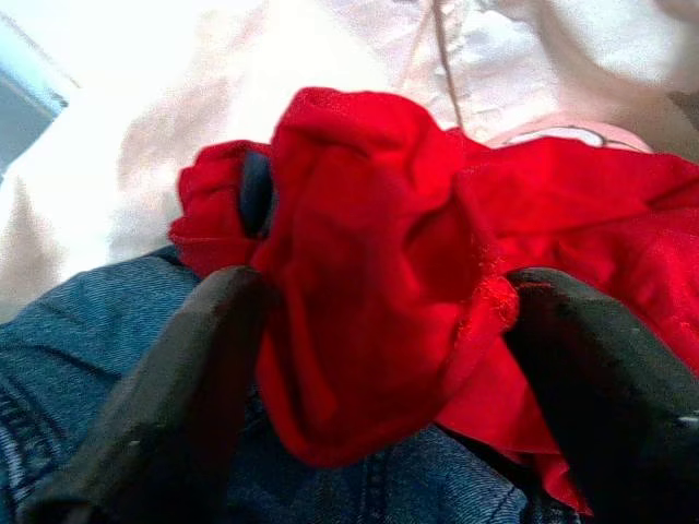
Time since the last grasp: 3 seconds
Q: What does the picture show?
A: A close-up of a dark two-fingered gripper pinching red cloth above blue denim and pale fabric.
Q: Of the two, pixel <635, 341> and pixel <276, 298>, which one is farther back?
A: pixel <276, 298>
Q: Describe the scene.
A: Two dark gripper fingers are closed around a bunched piece of bright red fabric. Blue denim lies beneath it, and pale, pinkish-white fabric with a cord-like strand is behind it.
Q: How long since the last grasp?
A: It has been 3 seconds since the last grasp.
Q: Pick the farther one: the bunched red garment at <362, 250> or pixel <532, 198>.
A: pixel <532, 198>
